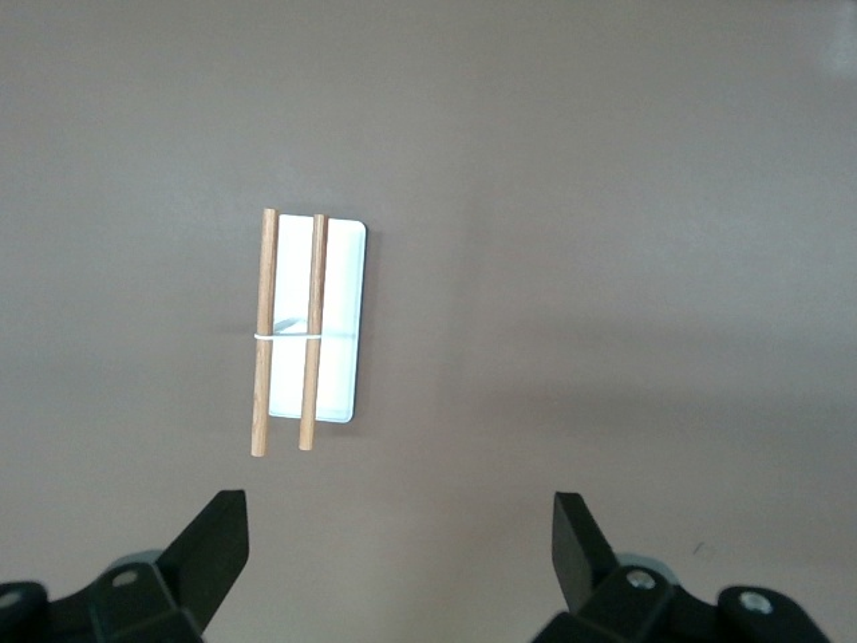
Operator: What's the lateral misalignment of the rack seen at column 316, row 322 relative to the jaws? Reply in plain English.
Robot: In the left-right direction, the rack seen at column 316, row 322 is displaced from the claw by 0.108 m to the left.
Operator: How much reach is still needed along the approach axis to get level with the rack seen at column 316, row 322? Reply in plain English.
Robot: The remaining forward travel before the fingers are even with the rack seen at column 316, row 322 is 0.365 m.
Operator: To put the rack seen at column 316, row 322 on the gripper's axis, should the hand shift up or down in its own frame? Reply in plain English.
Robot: To aim directly at the rack seen at column 316, row 322, the end effector must shift, in its own frame, up.
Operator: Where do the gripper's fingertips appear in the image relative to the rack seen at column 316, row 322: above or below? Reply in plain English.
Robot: In the image, the gripper's fingertips are below the rack seen at column 316, row 322.
